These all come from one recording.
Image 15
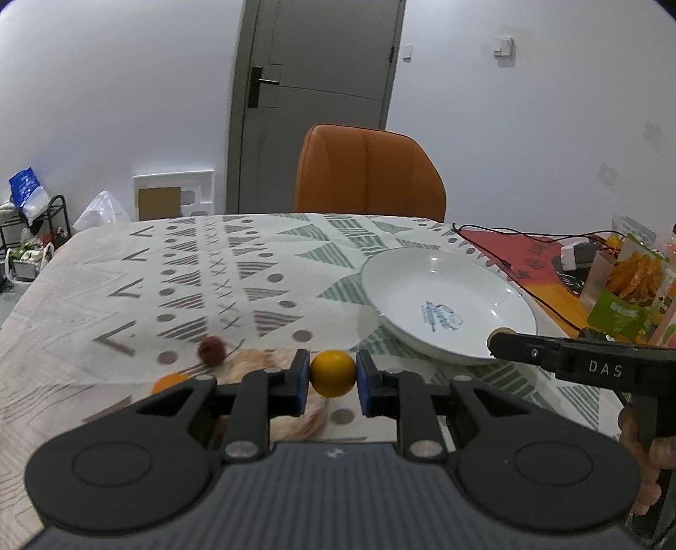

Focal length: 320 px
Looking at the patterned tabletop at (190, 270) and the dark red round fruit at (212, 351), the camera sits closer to the dark red round fruit.
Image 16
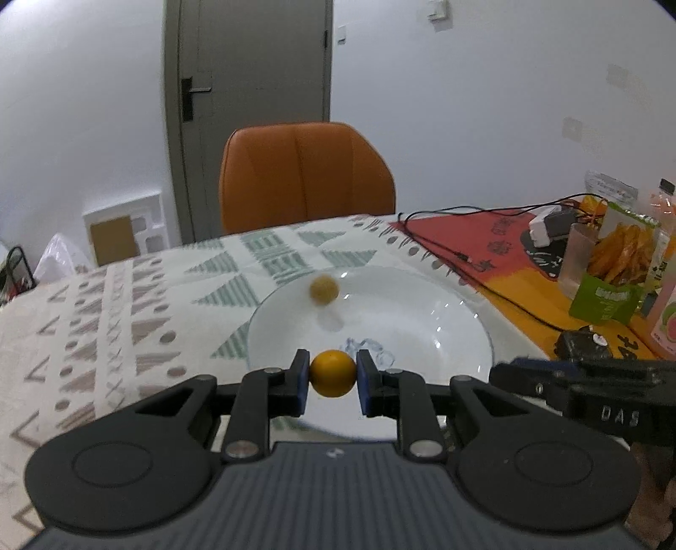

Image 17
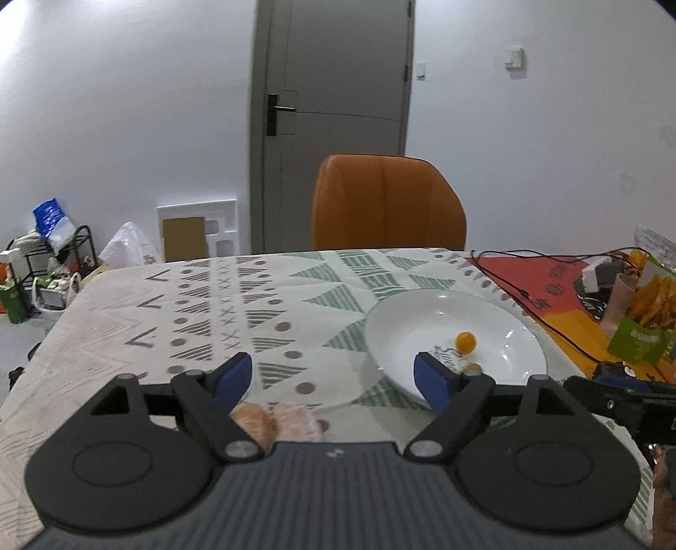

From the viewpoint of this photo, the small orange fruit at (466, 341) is 32.9 cm away.
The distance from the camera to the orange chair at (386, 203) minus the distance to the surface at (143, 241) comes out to -55.5 cm.
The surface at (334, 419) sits 25.8 cm from the camera.
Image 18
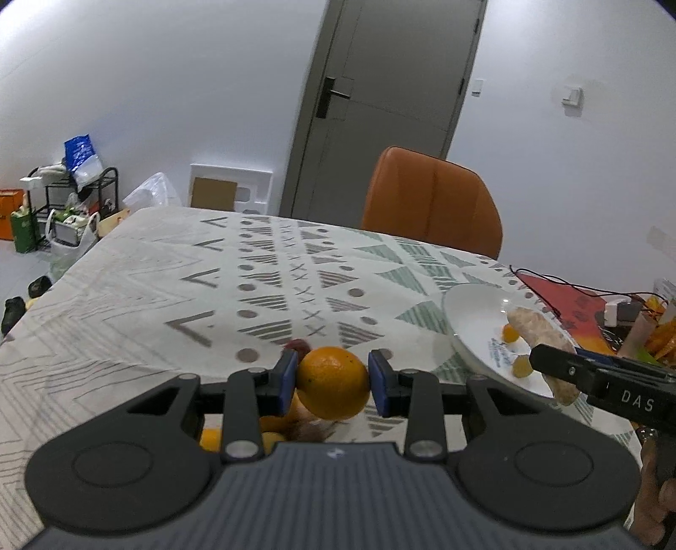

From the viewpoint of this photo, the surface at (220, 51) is 120.6 cm away.
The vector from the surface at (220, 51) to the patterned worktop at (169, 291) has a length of 156.0 cm.
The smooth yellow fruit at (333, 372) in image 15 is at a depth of 12.9 cm.
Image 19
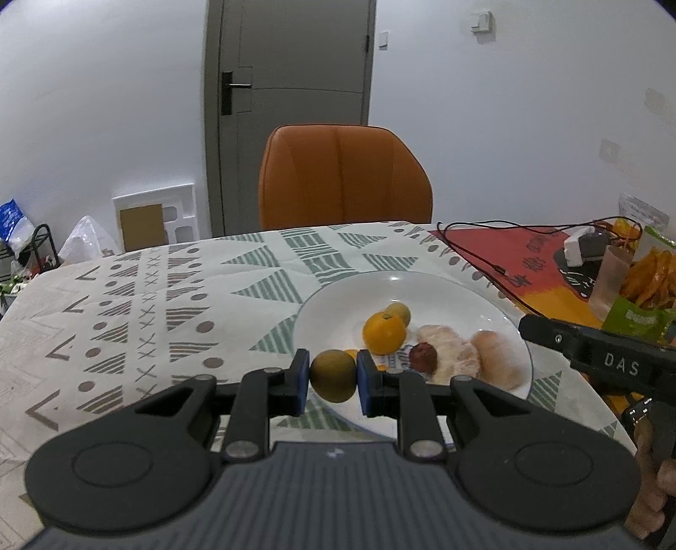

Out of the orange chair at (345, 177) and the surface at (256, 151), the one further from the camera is the surface at (256, 151).
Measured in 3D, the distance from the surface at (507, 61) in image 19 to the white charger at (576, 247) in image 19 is 68.7 cm.
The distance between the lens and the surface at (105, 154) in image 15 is 123.5 cm.
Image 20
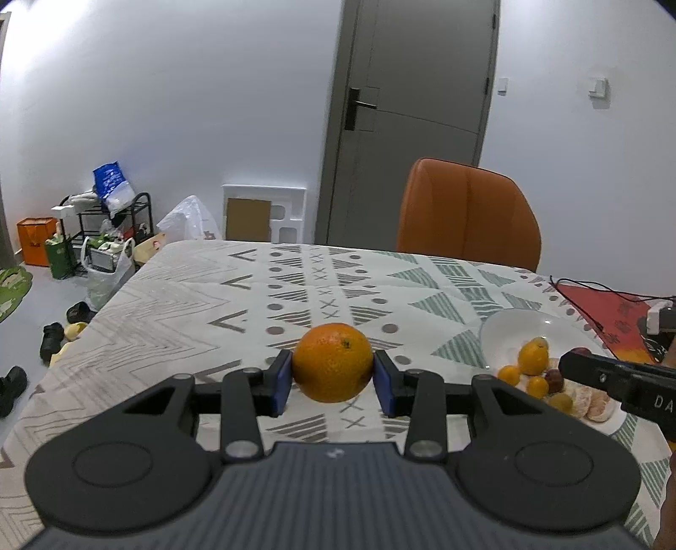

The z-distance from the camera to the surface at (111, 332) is 27.5 cm.
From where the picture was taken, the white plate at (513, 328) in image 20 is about 33.4 cm away.
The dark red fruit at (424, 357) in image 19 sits 24.9 cm from the camera.
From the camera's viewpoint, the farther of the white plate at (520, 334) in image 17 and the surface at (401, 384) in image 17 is the white plate at (520, 334) in image 17.
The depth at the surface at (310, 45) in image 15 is 131.6 cm.
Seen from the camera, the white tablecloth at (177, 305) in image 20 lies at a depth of 33.7 cm.
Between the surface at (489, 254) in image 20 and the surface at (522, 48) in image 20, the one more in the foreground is the surface at (489, 254) in image 20.
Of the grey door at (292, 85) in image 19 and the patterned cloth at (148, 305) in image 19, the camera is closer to the patterned cloth.
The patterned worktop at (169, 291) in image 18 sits 28.7 cm from the camera.
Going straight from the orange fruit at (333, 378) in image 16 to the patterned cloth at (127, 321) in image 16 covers 28.3 cm.
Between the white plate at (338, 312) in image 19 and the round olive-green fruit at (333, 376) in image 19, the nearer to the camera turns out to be the round olive-green fruit.
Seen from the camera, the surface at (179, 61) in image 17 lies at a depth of 116.8 cm.
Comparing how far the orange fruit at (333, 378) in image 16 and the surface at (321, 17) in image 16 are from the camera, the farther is the surface at (321, 17) in image 16.
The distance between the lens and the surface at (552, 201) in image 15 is 80.0 cm.
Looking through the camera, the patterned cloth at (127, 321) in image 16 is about 29.3 cm away.
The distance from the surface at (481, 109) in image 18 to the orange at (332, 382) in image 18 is 175.4 cm.
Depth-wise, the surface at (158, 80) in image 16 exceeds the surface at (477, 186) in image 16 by 20.2 cm.
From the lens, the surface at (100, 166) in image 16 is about 116.2 cm away.
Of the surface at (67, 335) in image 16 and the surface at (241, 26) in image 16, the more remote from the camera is the surface at (241, 26) in image 16.
